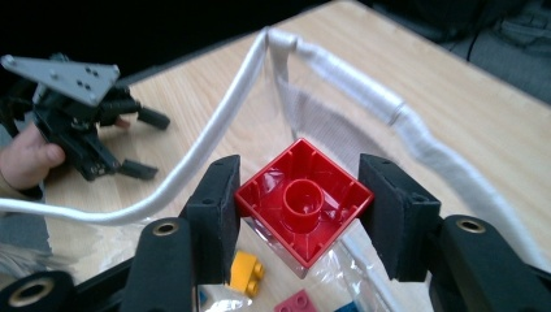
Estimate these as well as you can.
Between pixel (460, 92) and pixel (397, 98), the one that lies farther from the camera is pixel (460, 92).
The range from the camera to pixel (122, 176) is 357 millimeters.
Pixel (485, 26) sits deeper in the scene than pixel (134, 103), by 1068 millimeters.
